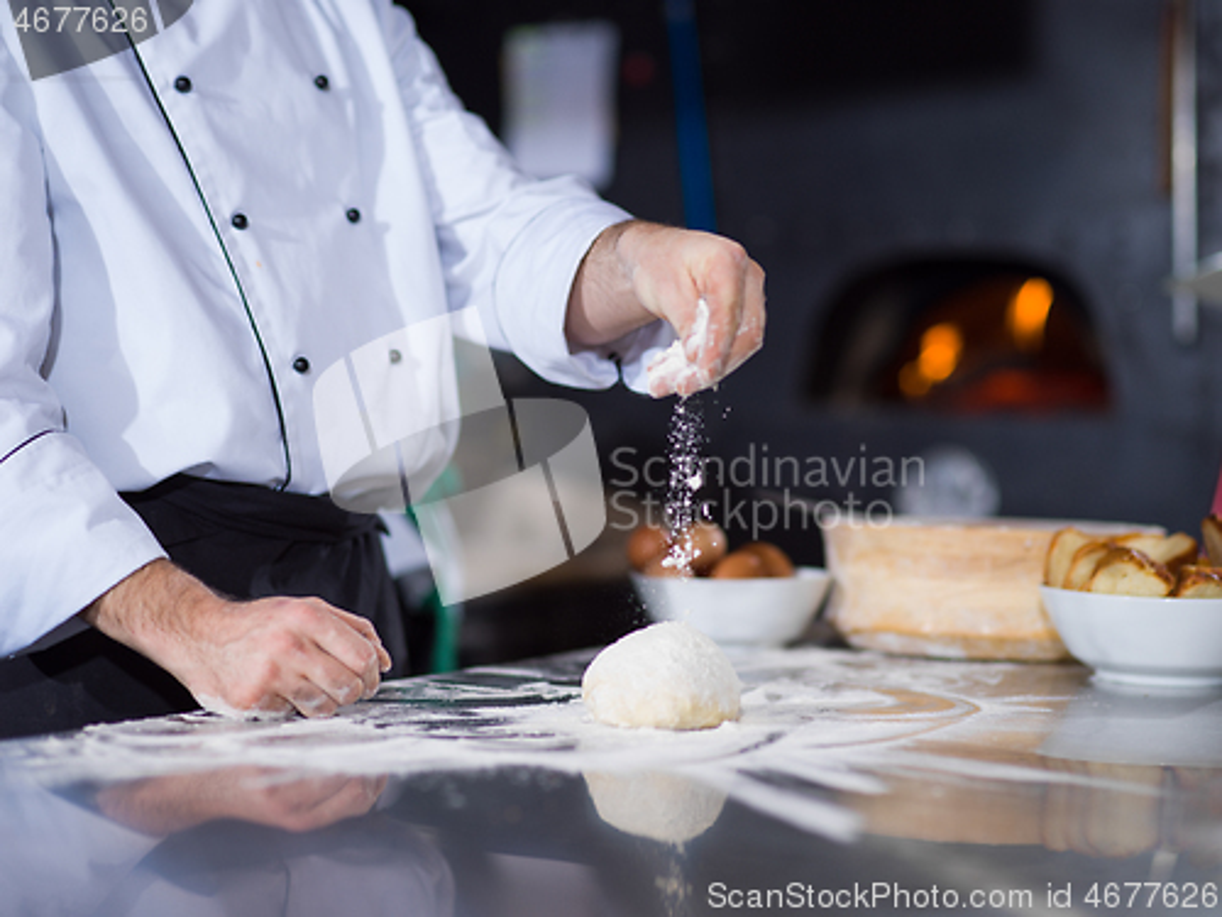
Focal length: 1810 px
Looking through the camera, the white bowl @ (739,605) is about 143cm away.
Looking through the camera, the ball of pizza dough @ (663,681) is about 114cm away.
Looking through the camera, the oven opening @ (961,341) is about 353cm away.
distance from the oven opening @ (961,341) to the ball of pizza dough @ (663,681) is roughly 251cm
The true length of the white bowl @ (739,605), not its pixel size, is 14cm.
